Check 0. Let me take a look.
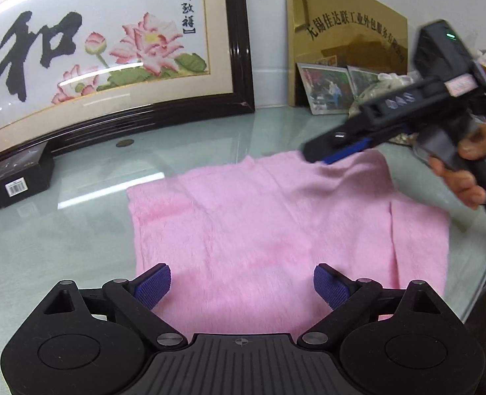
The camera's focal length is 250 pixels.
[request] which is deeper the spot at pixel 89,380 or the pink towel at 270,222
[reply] pink towel at 270,222
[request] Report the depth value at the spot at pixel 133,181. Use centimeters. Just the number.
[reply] 30.0
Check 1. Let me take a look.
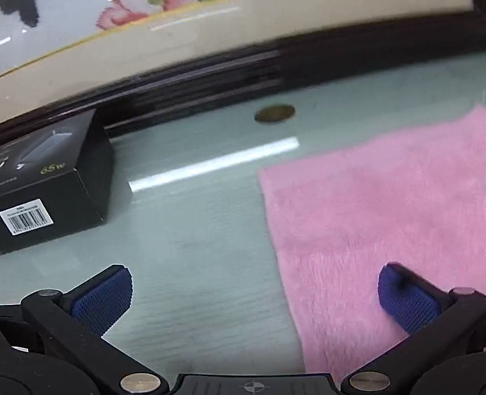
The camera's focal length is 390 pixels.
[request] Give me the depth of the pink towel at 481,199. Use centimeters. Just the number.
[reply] 17.0
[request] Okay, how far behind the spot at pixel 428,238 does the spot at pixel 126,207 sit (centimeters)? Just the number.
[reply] 9.7
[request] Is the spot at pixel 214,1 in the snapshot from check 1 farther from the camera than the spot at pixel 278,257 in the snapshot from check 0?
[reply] yes
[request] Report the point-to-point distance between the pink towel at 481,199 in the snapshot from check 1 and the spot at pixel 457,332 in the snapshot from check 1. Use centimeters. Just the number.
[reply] 12.3
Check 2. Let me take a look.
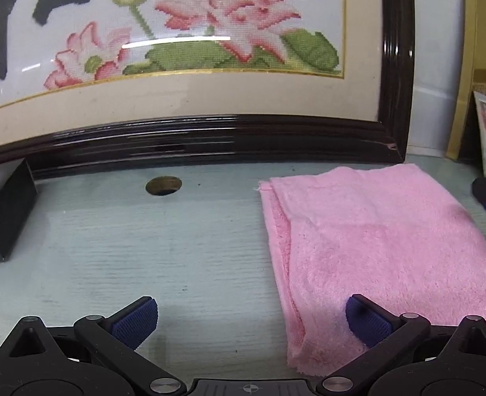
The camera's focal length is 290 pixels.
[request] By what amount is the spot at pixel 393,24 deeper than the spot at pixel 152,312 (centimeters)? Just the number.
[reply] 12.8
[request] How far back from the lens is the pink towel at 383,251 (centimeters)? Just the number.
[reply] 15.7
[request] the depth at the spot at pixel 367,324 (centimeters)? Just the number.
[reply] 10.7
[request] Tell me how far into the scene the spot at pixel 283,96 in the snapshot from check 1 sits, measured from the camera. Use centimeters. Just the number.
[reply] 34.0
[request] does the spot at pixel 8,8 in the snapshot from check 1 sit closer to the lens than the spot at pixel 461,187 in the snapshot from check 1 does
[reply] no
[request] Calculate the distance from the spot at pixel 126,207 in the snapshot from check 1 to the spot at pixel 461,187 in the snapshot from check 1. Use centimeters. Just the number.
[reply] 21.1
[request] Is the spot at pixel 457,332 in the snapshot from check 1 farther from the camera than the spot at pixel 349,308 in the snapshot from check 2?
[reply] no
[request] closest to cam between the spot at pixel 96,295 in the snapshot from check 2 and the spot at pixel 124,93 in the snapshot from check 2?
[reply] spot at pixel 96,295 in the snapshot from check 2
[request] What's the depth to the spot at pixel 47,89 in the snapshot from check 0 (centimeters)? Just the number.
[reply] 31.8
